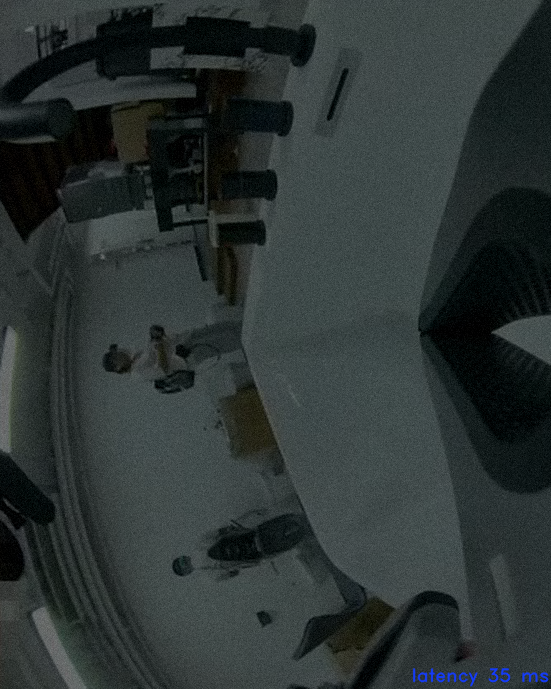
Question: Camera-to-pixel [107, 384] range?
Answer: 318.4 centimeters

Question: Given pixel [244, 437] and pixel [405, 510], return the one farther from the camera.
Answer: pixel [244, 437]

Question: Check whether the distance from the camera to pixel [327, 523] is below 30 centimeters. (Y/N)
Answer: N

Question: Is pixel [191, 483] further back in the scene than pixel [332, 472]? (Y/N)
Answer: Y

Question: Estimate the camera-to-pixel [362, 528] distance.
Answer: 54.8 centimeters

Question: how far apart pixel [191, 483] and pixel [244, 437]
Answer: 113.6 centimeters

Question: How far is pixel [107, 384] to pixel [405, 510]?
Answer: 373.1 centimeters

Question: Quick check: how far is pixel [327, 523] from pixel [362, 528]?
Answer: 9.2 centimeters

